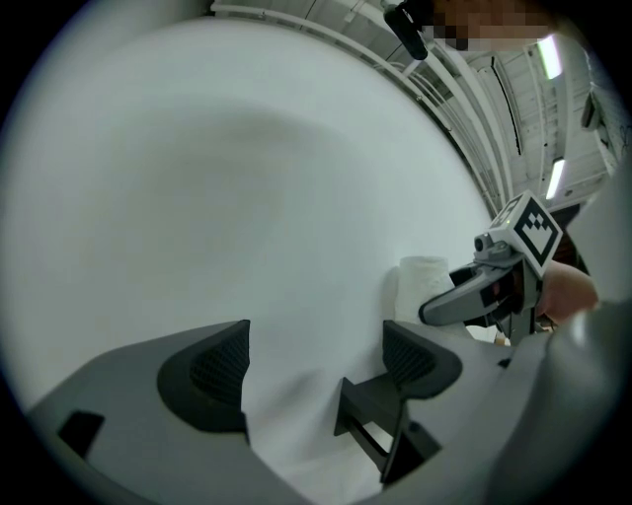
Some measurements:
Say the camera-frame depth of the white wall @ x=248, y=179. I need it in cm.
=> Its depth is about 12.8 centimeters.
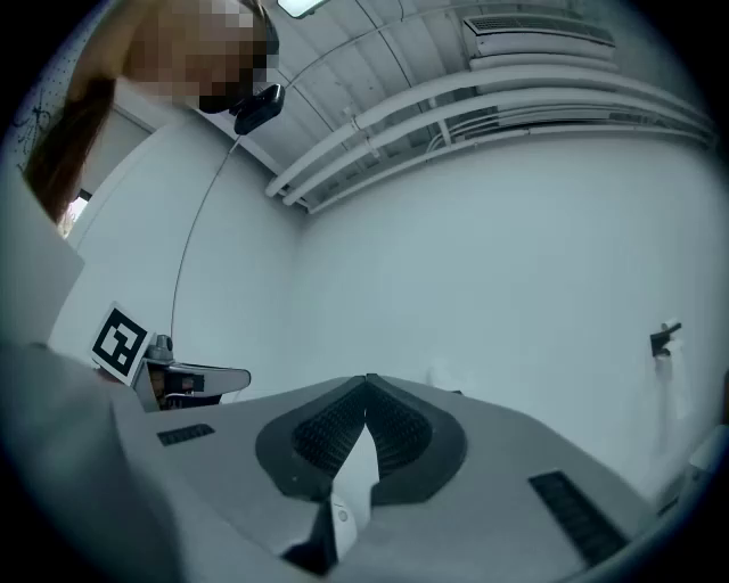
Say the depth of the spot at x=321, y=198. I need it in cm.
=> Its depth is about 154.7 centimeters.
